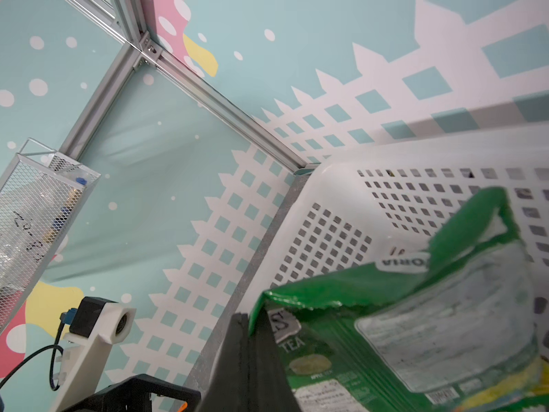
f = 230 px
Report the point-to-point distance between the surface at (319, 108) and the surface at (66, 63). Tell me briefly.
Somewhere around 47 centimeters.

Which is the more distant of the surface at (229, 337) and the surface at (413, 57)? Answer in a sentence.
The surface at (413, 57) is the more distant one.

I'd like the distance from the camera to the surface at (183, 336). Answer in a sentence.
I'd estimate 54 centimeters.

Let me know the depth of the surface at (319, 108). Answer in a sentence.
The depth is 35 centimeters.

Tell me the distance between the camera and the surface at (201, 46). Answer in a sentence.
The depth is 36 centimeters.

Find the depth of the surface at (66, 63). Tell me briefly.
Somewhere near 38 centimeters.

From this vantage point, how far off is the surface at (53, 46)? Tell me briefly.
Depth: 37 centimeters.

